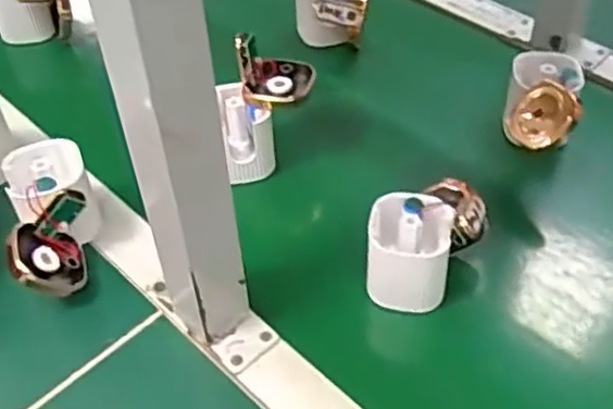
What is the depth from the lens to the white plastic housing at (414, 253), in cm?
50.2
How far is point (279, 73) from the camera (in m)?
0.55
